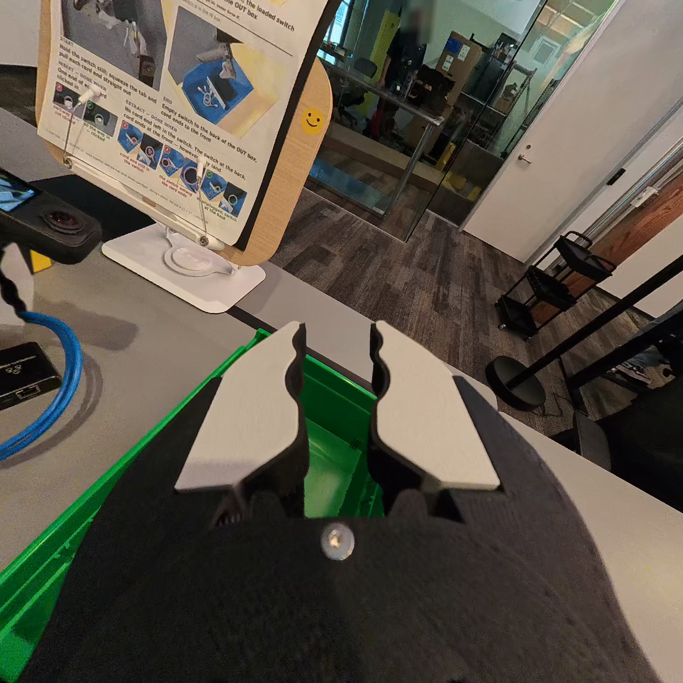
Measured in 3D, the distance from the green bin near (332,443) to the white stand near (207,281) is 34.7cm.
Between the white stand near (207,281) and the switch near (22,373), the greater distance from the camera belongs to the white stand.
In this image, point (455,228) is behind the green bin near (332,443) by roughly 323.3cm.
